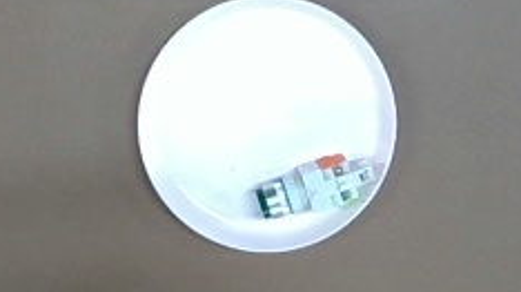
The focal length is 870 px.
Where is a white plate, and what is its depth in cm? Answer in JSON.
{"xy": [268, 83], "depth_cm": 62.4}
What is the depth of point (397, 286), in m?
0.644
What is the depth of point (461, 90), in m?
0.628
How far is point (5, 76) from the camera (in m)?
0.635
